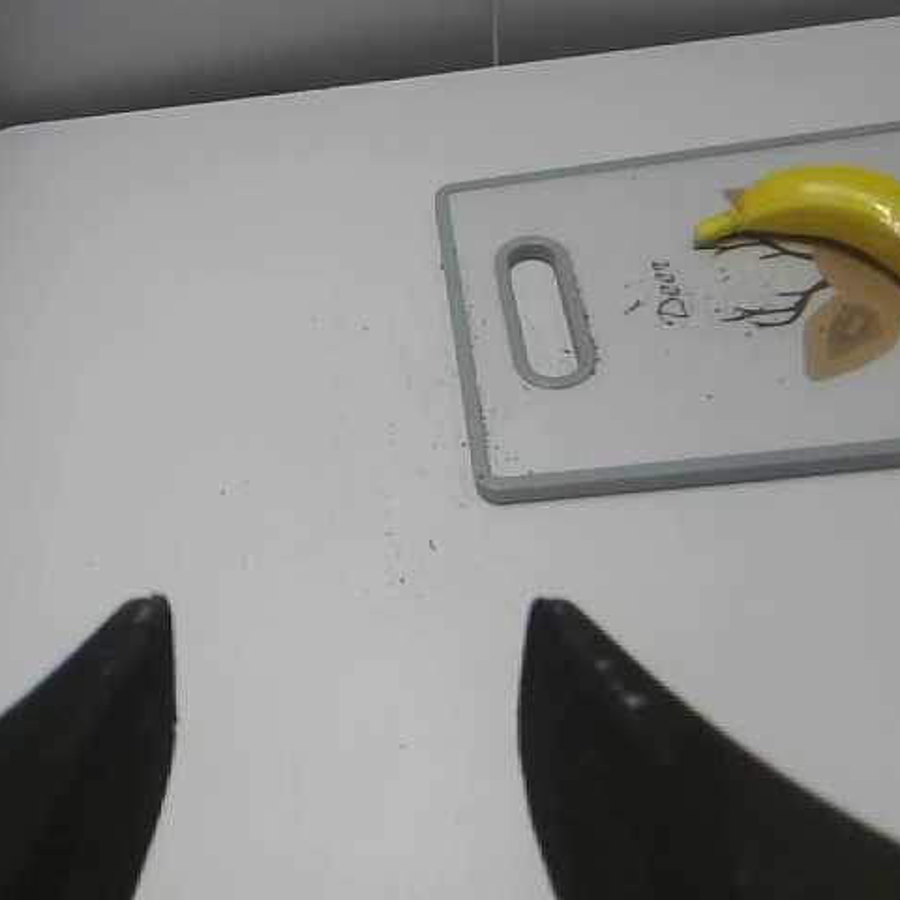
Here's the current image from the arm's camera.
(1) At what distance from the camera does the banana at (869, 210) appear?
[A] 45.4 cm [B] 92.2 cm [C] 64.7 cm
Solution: A
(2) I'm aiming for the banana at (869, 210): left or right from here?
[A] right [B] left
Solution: A
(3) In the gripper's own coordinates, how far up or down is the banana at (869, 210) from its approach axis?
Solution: up 1.0 cm
